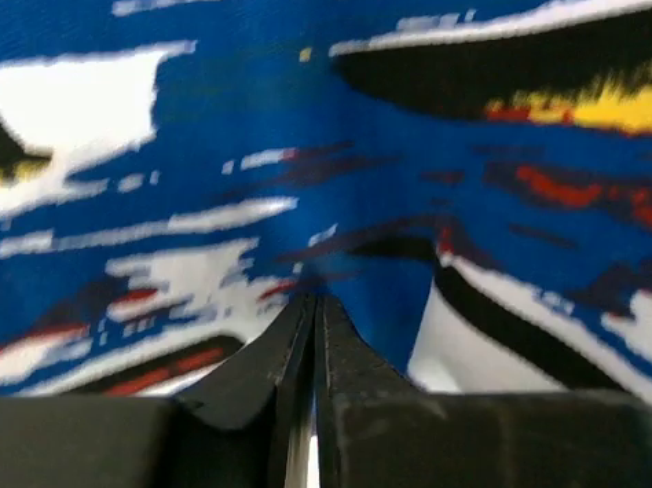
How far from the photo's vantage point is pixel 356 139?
14.3 centimetres

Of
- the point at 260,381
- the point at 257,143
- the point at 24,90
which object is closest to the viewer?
the point at 260,381

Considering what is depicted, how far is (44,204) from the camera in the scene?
0.395ft

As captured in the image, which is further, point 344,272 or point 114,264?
point 344,272

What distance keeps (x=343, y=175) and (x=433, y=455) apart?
11.7cm

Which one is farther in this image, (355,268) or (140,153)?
(355,268)

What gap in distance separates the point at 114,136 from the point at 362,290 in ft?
0.25

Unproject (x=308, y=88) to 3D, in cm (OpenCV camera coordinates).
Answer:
(-0.4, -3.9, 13.6)

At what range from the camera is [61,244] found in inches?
4.86

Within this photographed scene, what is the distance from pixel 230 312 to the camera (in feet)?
0.47

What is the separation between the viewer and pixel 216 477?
5.0 cm

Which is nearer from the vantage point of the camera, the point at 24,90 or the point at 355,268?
the point at 24,90

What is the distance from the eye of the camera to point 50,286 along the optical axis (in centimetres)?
12.5

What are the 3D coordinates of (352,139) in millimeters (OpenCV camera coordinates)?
(7, -28, 143)

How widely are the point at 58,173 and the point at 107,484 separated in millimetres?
105

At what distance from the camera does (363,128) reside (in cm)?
14.3

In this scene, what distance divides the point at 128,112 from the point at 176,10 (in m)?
0.03

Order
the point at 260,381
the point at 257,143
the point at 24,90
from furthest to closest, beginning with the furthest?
the point at 257,143 > the point at 24,90 > the point at 260,381

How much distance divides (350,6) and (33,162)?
3.22 inches

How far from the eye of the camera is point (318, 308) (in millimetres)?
135

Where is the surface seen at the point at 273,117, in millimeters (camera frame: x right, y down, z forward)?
(-13, -31, 134)

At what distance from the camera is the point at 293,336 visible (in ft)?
0.36

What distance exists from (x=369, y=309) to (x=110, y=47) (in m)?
0.09
